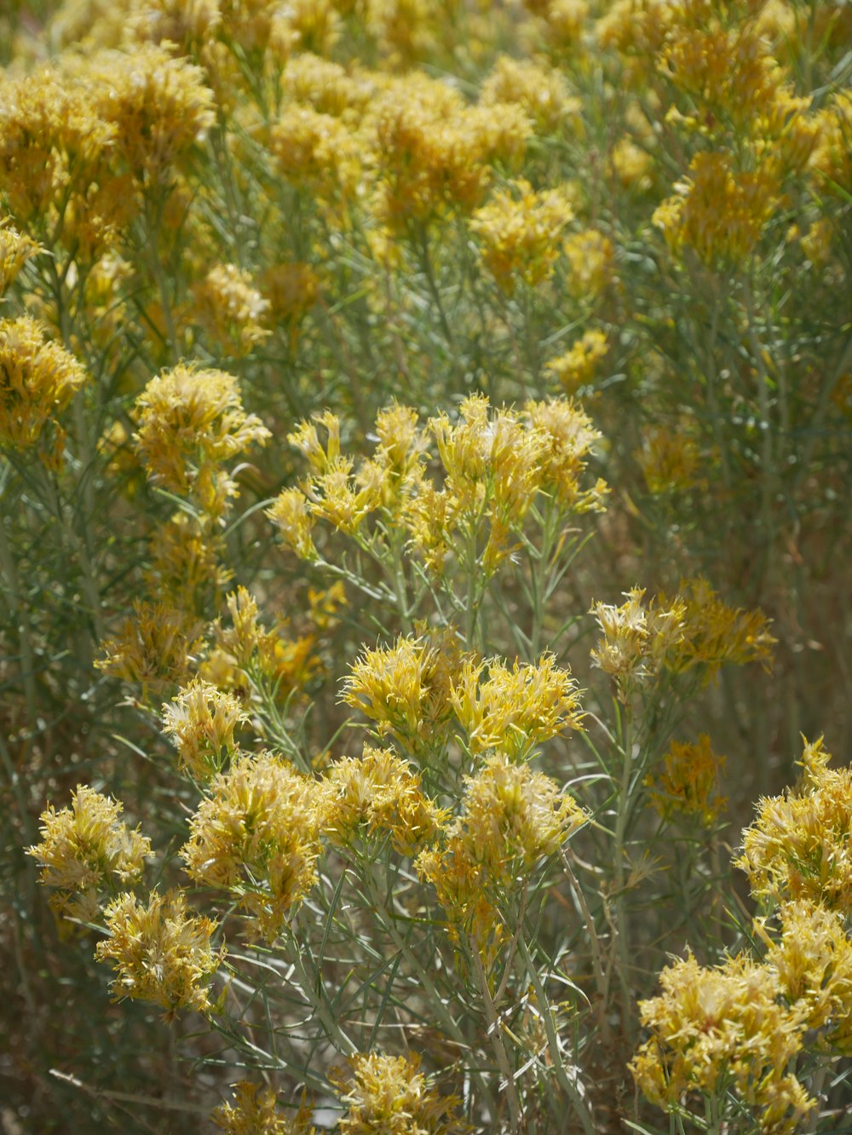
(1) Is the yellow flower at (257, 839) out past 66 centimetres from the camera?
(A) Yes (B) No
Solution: B
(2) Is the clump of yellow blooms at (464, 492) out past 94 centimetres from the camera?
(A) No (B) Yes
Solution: A
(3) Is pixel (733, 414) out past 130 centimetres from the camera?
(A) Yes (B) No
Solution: B
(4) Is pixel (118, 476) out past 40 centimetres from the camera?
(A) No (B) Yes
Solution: B
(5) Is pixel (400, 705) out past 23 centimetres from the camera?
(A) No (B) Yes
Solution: B
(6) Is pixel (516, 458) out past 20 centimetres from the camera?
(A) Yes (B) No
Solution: A
